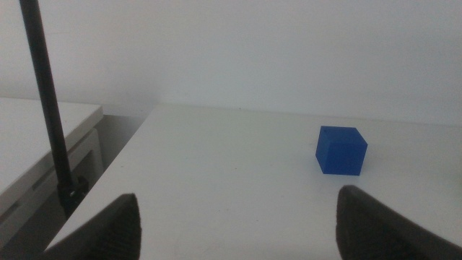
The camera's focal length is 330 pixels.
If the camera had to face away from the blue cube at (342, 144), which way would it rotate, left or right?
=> left
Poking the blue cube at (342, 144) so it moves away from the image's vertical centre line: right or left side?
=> left
